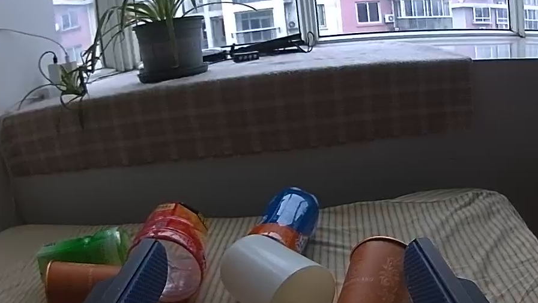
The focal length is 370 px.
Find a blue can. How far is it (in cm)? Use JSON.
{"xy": [291, 215], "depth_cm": 40.8}
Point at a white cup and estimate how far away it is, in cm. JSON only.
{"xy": [287, 291], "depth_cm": 27.9}
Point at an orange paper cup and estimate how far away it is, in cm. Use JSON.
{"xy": [371, 302], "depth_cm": 26.4}
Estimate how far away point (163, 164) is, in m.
0.617
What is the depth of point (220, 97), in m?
0.586
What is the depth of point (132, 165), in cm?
61.8
